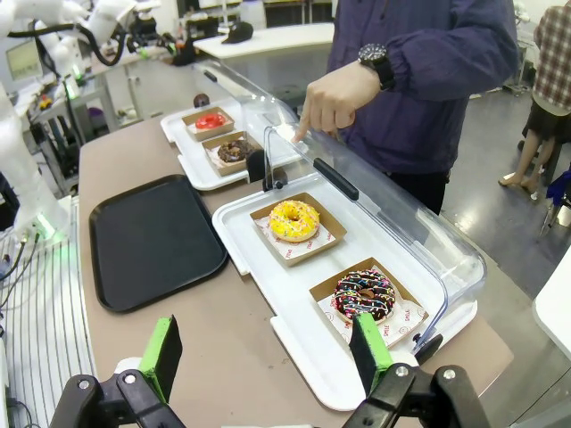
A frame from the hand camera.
depth from camera for pixel (33, 292)
Around 68 centimetres.

depth from camera for the paper liner near (326, 242)
Around 59 centimetres.

depth from camera for pixel (349, 399)
Around 36 centimetres.

depth from camera for pixel (540, 209)
Around 178 centimetres.

depth from camera for pixel (509, 157)
Around 224 centimetres.

depth from camera for pixel (322, 277)
Around 53 centimetres.

whats closer to the camera pixel (516, 121) or pixel (123, 338)
The closer one is pixel (123, 338).

